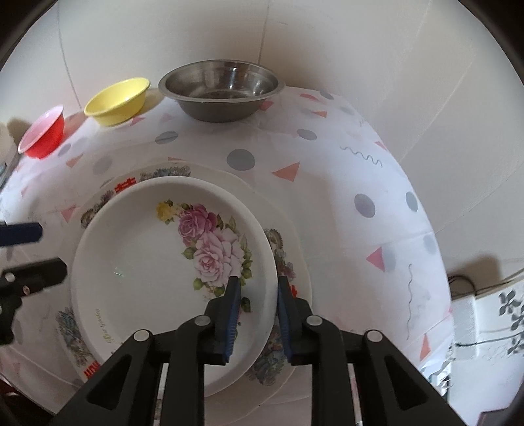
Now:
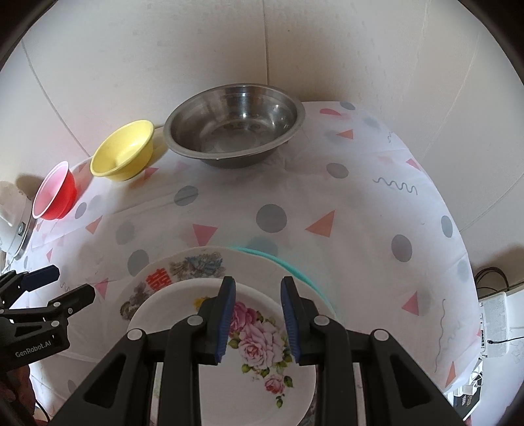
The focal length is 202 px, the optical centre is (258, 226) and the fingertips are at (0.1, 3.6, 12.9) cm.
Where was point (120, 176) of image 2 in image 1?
[108, 120]
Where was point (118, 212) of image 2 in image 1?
[99, 149]
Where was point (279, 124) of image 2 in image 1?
[259, 93]
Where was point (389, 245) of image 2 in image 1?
[352, 200]
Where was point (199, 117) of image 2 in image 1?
[192, 81]
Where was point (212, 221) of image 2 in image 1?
[186, 156]
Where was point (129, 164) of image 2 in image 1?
[120, 107]
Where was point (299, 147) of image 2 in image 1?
[274, 114]
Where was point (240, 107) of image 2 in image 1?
[228, 80]
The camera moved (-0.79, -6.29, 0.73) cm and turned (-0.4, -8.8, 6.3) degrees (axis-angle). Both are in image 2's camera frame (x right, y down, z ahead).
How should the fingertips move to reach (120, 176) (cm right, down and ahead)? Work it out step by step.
In image 1: (108, 120)
Lens distortion: too large to triangulate
Estimated depth ≈ 22.2 cm
Right of the camera ≈ -19.0 cm
Down from the camera ≈ -6.8 cm
From the fingertips = (right, down, depth) - fingertips = (-19.0, -6.8, 22.2) - (0.1, 3.6, 12.9) = (-19.1, -10.4, 9.3) cm
If I closed now, would that point be between the fingertips? no
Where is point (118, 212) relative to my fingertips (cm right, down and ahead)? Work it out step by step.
In image 1: (99, 149)
Lens distortion: too large to triangulate
Estimated depth ≈ 21.2 cm
Right of the camera ≈ -18.0 cm
Down from the camera ≈ -1.8 cm
From the fingertips = (right, down, depth) - fingertips = (-18.0, -1.8, 21.2) - (0.1, 3.6, 12.9) = (-18.1, -5.4, 8.3) cm
If I closed now, would that point be between the fingertips? no
